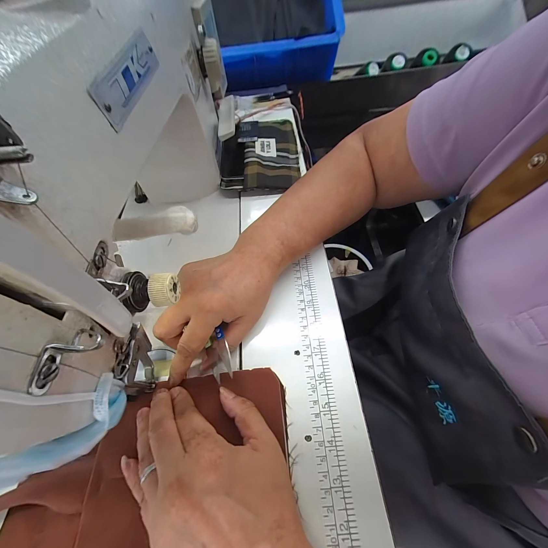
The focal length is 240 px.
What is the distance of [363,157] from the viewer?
0.29 m

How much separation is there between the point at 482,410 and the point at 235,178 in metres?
0.38

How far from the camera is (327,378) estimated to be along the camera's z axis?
22.3 cm

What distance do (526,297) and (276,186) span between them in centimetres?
29.5

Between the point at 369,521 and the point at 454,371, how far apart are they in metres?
0.13

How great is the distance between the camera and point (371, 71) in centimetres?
55.6

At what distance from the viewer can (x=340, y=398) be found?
21.4 cm

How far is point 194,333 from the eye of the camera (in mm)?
205

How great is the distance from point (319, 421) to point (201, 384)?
113mm

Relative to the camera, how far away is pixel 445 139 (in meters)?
0.23

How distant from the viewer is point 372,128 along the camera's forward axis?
0.29 metres

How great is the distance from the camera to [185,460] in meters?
0.15

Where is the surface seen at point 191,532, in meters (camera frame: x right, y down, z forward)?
(-0.047, 0.146, 0.135)

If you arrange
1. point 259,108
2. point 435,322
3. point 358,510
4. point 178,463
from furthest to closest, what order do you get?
point 259,108 > point 435,322 > point 358,510 > point 178,463

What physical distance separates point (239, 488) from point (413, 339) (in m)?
0.21

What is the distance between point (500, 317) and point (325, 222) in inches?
6.71

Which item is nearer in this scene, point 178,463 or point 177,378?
point 178,463

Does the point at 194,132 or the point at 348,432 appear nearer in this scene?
the point at 348,432

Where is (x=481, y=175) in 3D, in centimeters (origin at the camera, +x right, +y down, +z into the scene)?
(18.9, -9.0, 21.7)

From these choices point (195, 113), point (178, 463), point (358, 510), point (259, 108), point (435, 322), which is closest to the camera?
point (178, 463)

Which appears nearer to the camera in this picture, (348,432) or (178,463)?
(178,463)

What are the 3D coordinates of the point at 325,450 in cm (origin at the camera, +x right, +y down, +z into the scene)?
(4.2, 14.4, 19.5)

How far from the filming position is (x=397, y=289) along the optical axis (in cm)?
34.1
